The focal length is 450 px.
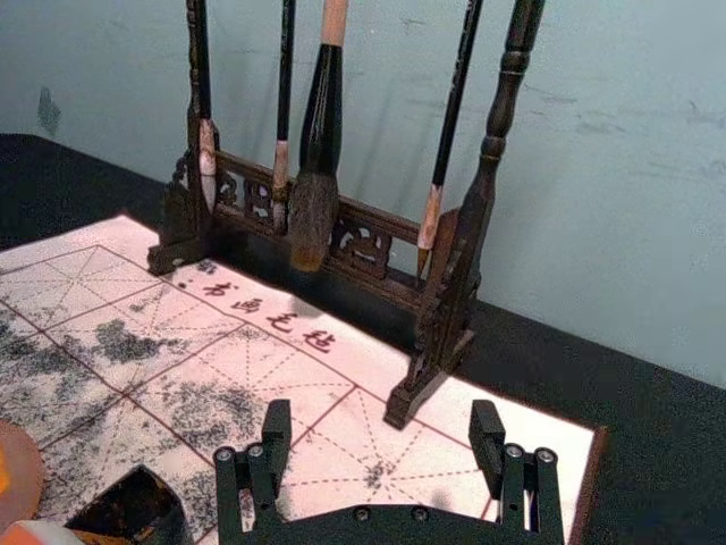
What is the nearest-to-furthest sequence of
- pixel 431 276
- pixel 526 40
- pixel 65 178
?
pixel 526 40, pixel 431 276, pixel 65 178

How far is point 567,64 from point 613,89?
1.42 inches

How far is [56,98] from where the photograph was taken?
66.8 centimetres

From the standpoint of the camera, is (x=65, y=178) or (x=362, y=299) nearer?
(x=362, y=299)

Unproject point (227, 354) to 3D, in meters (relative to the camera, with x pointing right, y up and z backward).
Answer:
(-0.091, -0.057, -0.308)

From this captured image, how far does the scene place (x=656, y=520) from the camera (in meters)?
0.228

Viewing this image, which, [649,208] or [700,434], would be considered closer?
[700,434]

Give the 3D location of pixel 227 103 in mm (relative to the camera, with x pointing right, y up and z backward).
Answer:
(-147, 187, -492)

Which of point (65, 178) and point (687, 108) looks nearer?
point (687, 108)

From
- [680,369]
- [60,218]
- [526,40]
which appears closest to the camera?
[526,40]

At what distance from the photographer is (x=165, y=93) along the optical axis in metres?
0.540

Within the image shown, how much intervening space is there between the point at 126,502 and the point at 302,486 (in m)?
0.084

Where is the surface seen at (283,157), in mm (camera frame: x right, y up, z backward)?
(-53, 80, -308)

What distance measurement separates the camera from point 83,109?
0.642m

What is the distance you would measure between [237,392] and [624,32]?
34.7 cm

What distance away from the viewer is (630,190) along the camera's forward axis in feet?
1.064

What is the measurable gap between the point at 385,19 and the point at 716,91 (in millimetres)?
244

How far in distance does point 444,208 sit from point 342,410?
0.695 ft

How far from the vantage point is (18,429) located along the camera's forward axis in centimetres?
22.1

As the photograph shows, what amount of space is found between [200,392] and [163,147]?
0.412 metres

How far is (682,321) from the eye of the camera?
33.4 cm

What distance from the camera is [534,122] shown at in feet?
1.121

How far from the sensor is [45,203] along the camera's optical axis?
1.620ft
